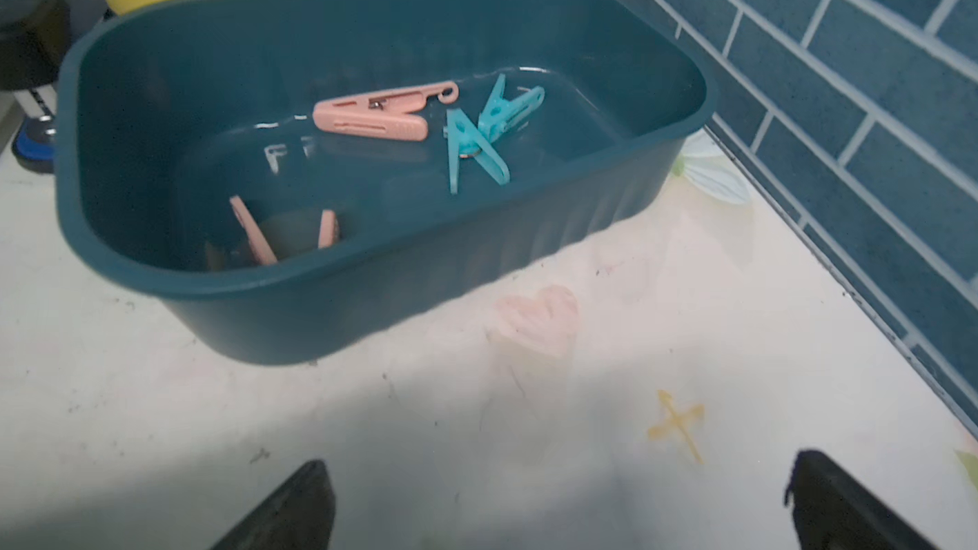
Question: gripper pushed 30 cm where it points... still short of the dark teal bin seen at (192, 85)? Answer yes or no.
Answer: No

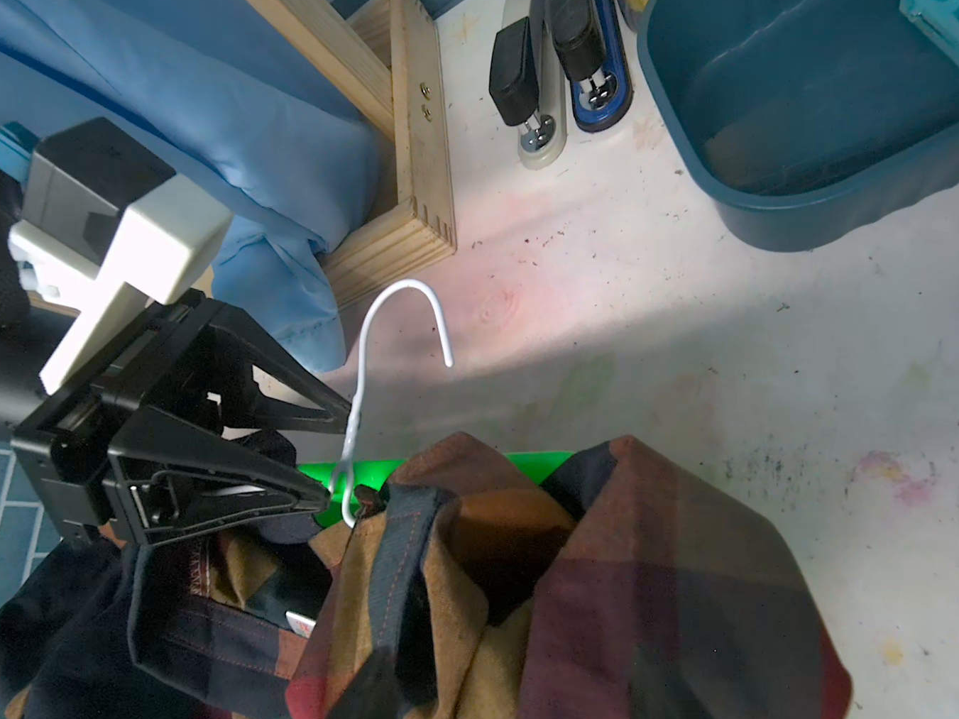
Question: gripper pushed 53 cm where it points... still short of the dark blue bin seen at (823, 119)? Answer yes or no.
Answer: No

